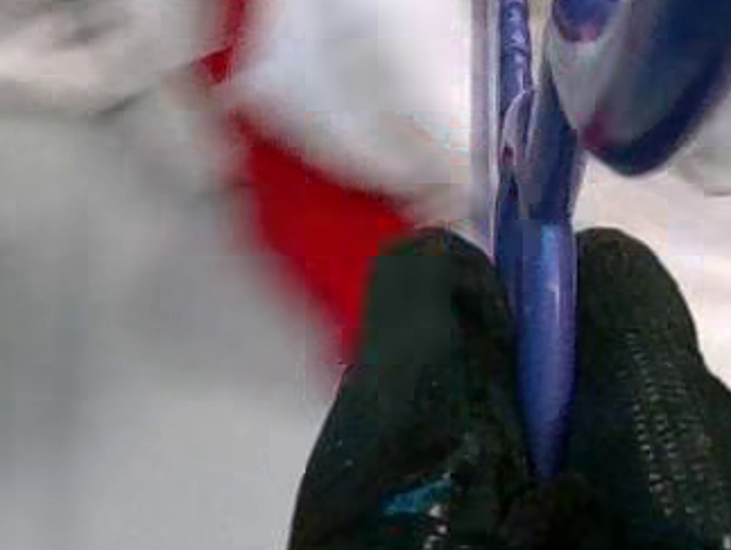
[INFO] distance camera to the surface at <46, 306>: 38.2 centimetres.
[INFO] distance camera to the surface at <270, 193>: 41.6 centimetres.
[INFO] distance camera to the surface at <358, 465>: 6.4 centimetres.
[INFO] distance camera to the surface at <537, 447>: 6.8 centimetres.
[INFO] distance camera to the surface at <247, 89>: 37.6 centimetres.
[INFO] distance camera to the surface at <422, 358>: 6.9 centimetres.
